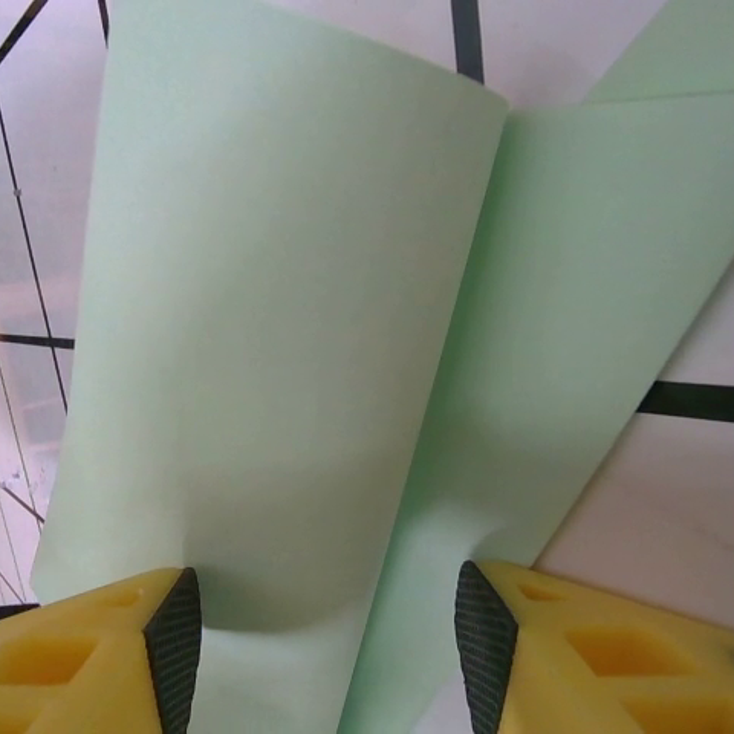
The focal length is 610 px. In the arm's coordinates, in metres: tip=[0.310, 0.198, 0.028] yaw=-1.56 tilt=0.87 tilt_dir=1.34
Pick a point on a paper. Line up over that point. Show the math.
Paper: pixel (294, 168)
Spot straight below the gripper: (355, 582)
Error right in the picture ≈ 0.000 m
Error up in the picture ≈ 0.063 m
Picture right, in the arm's axes = (cos(yaw), sin(yaw)) = (cos(-1.56), sin(-1.56)) = (0.011, -1.000)
Picture up, in the arm's axes = (-sin(yaw), cos(yaw)) = (1.000, 0.011)
Move = error right × picture right + error up × picture up = 0.000 × (0.011, -1.000) + 0.063 × (1.000, 0.011) = (0.063, 0.001) m
Goal = tip + move = (0.310, 0.198) + (0.063, 0.001) = (0.373, 0.199) m
Distance to move = √(0.063² + 0.001²) = 0.063 m
Lined up already (within 0.02 m)? 0.063 ≥ 0.02, so no
